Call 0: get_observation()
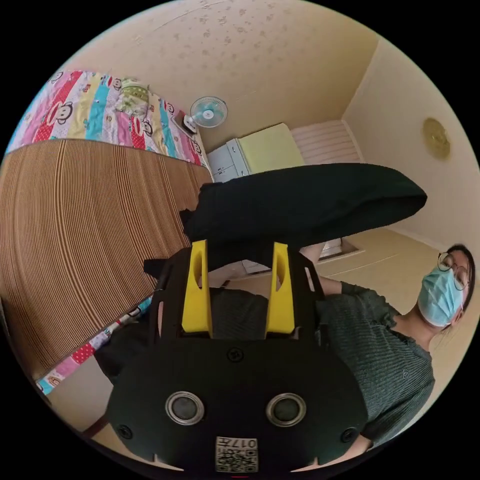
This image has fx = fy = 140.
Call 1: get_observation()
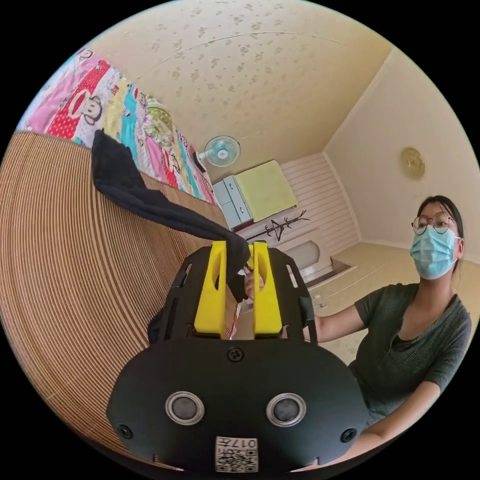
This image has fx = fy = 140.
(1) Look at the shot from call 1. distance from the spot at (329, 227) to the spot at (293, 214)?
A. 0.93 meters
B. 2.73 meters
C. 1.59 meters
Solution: A.
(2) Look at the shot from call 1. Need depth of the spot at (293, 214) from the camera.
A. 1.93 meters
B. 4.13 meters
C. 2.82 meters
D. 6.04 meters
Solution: C.
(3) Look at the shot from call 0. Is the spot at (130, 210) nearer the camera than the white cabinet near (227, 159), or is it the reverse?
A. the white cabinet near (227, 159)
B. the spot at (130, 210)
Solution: B.
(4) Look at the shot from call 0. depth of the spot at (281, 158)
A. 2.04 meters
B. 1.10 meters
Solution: A.
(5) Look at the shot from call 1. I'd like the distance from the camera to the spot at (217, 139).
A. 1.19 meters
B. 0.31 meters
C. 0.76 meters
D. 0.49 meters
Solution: A.
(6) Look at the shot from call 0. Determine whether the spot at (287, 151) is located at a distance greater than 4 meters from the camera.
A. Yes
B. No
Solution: B.
